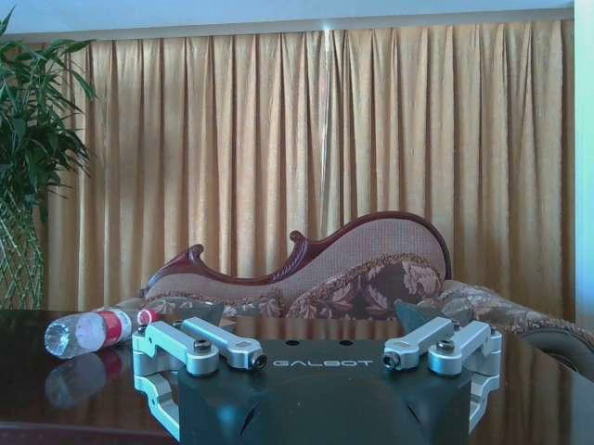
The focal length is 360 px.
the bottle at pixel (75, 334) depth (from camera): 53 centimetres
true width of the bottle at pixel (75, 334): 6 centimetres
